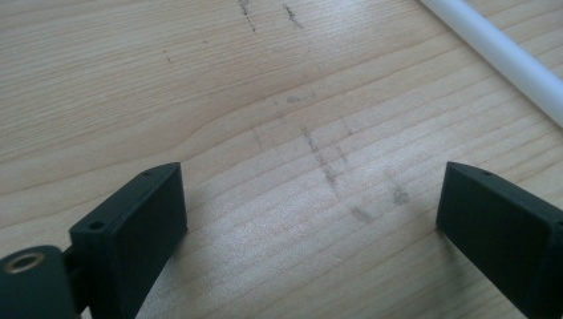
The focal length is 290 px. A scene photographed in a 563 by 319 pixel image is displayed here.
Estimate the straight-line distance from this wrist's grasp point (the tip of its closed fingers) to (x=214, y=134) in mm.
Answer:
42

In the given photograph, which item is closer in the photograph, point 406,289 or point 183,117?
point 406,289

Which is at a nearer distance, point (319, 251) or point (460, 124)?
point (319, 251)

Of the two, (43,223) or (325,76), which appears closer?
(43,223)

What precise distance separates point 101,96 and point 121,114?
1.4 centimetres

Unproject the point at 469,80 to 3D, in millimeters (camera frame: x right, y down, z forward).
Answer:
(87, -37, 133)

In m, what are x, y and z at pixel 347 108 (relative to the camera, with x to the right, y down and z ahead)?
(0.029, -0.022, 0.126)

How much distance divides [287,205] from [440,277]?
0.058 meters

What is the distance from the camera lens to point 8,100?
124 mm

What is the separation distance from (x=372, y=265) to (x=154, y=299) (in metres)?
0.074

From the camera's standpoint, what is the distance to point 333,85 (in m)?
0.130

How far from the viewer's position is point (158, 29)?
0.467 feet

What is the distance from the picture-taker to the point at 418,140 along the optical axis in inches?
4.71

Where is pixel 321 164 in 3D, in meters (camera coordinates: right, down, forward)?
(0.016, 0.002, 0.115)

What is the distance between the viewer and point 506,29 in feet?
0.481

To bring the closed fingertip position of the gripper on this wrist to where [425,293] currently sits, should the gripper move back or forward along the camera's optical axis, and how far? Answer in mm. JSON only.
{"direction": "back", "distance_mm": 17}

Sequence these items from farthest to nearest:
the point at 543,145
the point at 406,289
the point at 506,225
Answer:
the point at 543,145, the point at 406,289, the point at 506,225

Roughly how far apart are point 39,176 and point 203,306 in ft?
0.267

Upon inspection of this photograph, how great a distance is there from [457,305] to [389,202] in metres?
0.039

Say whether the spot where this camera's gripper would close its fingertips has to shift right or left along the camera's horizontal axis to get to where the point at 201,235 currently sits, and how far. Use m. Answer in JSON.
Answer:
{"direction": "left", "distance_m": 0.038}

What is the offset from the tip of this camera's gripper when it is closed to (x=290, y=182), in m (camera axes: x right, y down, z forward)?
(-0.006, 0.001, -0.002)

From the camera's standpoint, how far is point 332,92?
12.9 cm

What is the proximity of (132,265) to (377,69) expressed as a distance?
0.408 ft

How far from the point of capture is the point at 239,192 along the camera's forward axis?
11.0 centimetres

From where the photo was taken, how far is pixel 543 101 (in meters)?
0.127

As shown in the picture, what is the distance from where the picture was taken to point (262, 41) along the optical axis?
140 mm

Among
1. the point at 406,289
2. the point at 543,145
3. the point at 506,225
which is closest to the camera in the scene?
the point at 506,225
